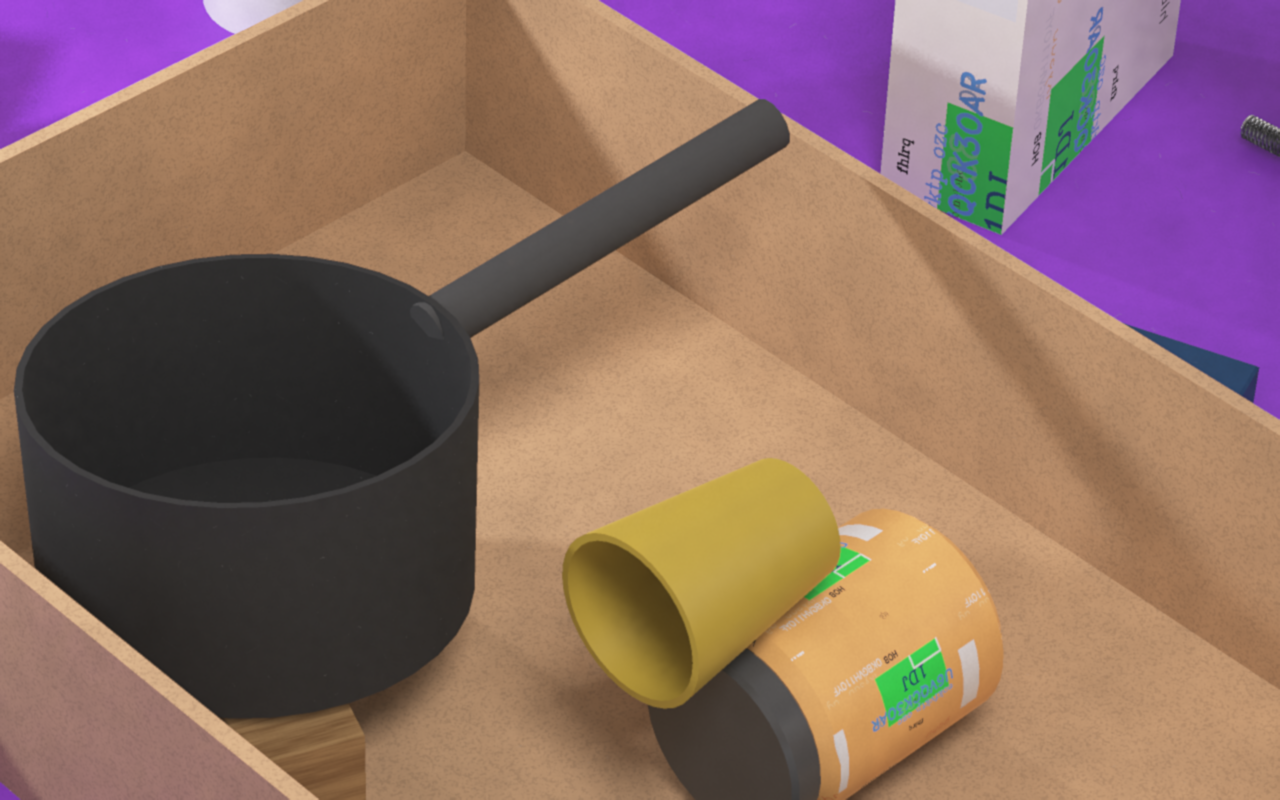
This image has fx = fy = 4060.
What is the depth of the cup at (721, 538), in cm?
146.0
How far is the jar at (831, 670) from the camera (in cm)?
151.0
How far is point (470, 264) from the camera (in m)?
1.760
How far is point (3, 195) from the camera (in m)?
1.621
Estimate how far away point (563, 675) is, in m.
1.565
